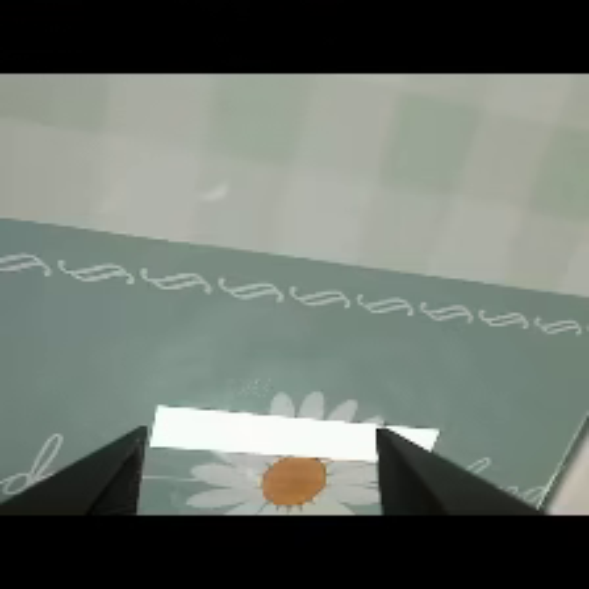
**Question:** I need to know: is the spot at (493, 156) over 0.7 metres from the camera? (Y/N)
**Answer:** N.

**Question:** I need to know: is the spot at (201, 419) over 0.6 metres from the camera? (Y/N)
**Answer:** N.

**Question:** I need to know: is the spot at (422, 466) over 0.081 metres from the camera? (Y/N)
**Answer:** Y.

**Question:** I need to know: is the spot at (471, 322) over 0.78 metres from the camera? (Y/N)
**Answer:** N.

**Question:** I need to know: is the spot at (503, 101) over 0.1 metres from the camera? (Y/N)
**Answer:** Y.

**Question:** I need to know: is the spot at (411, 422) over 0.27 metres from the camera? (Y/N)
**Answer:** Y.

